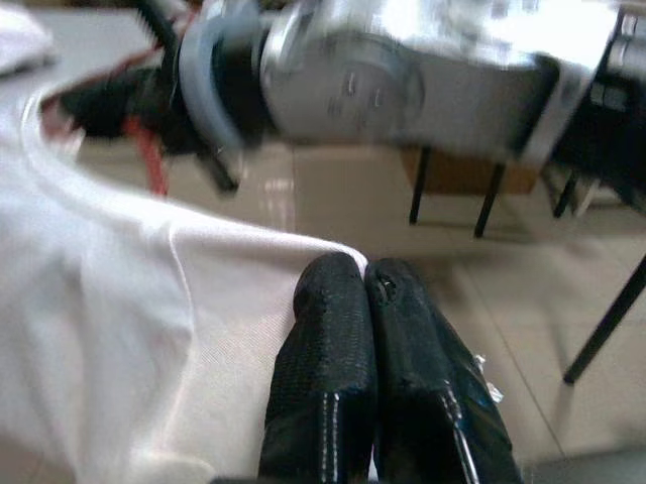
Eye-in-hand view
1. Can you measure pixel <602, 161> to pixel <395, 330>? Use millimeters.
146mm
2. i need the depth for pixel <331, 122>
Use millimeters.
177mm
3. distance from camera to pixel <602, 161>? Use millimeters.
162mm
